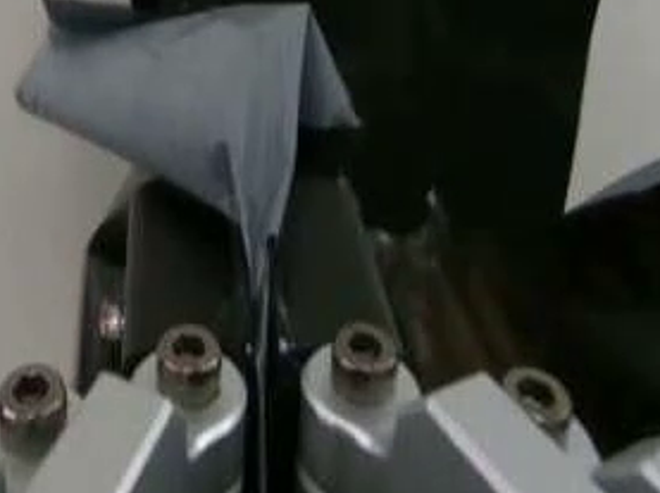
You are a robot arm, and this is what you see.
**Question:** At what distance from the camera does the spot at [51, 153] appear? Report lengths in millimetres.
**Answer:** 441 millimetres

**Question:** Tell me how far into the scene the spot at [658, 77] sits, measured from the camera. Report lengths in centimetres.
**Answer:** 64.4 centimetres

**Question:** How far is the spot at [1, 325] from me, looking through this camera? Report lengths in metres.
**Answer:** 0.460 metres

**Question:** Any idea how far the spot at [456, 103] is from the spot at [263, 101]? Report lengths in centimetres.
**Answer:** 42.0 centimetres

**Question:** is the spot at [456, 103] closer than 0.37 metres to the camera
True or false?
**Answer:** False

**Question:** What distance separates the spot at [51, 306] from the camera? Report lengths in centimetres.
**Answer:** 47.2 centimetres

